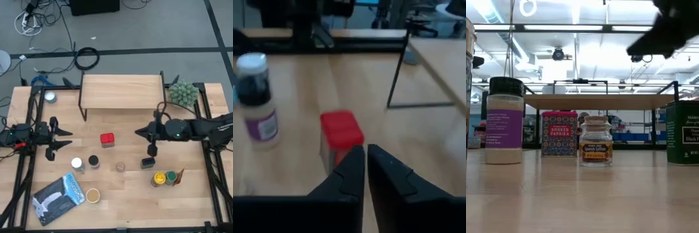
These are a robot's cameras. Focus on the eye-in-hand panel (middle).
- How far does the red tin seen at (341, 129) sit from the gripper fingertips?
- 16.6 centimetres
